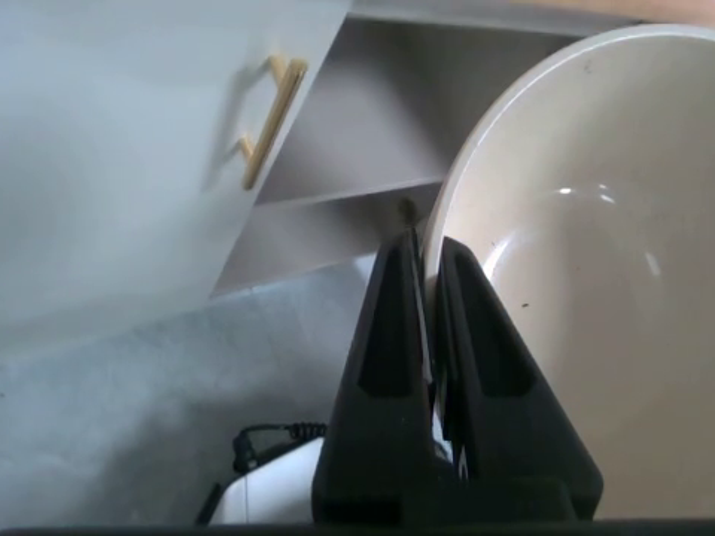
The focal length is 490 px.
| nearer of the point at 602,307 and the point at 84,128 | The point at 602,307. |
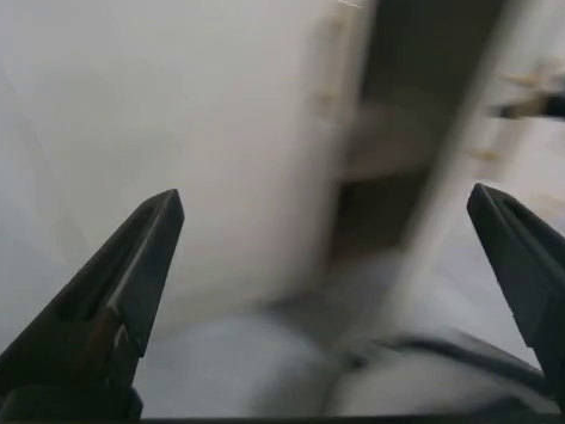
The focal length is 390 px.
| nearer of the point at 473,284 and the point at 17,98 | The point at 17,98. |
